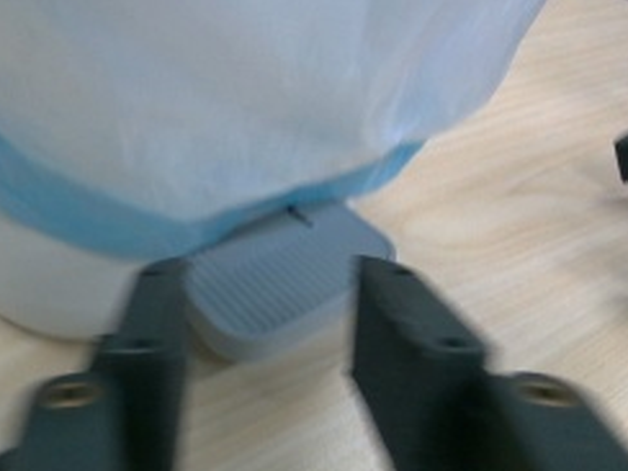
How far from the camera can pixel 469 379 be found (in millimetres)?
78

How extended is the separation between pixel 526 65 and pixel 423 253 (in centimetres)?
22.7

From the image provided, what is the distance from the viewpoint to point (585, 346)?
218 mm

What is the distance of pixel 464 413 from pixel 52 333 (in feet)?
0.422

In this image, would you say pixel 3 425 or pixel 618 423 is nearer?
pixel 3 425

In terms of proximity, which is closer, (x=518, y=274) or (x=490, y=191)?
(x=518, y=274)

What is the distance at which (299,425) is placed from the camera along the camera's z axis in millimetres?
164

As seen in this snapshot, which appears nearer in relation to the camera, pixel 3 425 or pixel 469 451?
pixel 469 451

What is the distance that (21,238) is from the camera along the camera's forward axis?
13.7 cm

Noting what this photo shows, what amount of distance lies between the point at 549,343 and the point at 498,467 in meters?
0.158

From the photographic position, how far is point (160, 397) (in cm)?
7.3

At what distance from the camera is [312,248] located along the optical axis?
0.176 metres

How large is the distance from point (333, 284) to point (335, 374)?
0.109 feet

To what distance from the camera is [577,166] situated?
315mm

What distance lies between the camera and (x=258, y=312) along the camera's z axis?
0.153m

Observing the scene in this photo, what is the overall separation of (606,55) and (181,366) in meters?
0.462

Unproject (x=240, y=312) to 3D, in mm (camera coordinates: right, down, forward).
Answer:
(-20, 21, 152)

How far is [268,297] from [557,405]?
98 millimetres

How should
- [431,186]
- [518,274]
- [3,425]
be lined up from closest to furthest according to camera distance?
1. [3,425]
2. [518,274]
3. [431,186]

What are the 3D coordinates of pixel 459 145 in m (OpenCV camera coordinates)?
(0.073, -0.046, 0.305)

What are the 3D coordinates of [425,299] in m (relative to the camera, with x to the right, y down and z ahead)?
(0.017, 0.010, 0.092)

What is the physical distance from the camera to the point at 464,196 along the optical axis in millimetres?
270

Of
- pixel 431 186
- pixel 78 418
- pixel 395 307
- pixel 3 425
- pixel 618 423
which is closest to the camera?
pixel 78 418
